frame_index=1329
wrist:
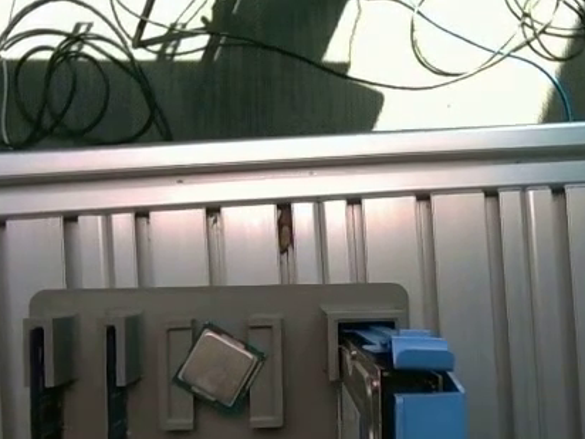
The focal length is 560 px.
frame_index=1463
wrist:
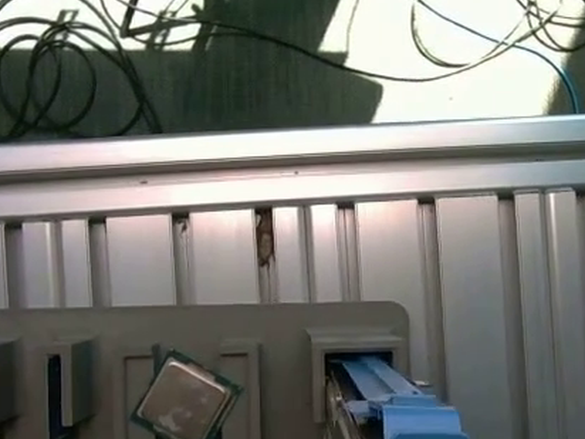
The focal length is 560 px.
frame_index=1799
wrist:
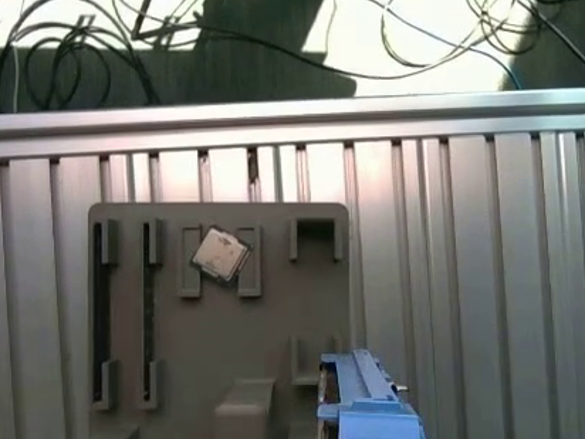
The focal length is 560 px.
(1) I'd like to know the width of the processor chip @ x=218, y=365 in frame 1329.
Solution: 3.5 cm
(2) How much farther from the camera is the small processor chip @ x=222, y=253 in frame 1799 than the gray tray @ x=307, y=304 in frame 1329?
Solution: 12.9 cm
